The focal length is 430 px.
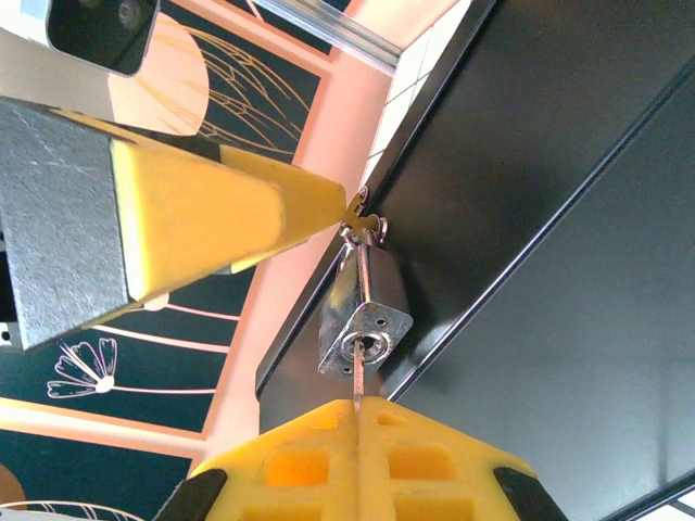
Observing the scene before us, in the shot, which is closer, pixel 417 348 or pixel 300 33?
pixel 417 348

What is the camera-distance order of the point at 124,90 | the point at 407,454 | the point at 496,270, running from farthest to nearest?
the point at 124,90 > the point at 496,270 > the point at 407,454

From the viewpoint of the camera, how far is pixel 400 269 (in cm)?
13.2

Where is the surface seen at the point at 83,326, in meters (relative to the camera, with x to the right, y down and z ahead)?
(-0.061, 0.014, 0.099)

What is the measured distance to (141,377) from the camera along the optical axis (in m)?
0.676

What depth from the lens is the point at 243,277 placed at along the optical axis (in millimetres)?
729

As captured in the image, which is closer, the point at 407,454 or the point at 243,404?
the point at 407,454

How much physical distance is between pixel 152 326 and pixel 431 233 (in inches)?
25.95

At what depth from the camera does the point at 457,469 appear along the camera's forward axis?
0.064 m

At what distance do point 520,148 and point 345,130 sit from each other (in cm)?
73.0

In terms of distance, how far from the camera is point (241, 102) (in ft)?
2.390

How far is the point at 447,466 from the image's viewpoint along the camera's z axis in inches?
2.72

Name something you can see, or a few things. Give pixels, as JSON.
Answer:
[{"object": "key", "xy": [357, 382]}]

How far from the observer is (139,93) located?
67.2cm

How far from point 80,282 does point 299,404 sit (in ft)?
0.339

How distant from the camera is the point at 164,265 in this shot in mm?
94

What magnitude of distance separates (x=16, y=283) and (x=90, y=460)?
0.704 m

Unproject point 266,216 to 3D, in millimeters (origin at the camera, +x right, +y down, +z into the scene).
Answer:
(-20, -12, 106)
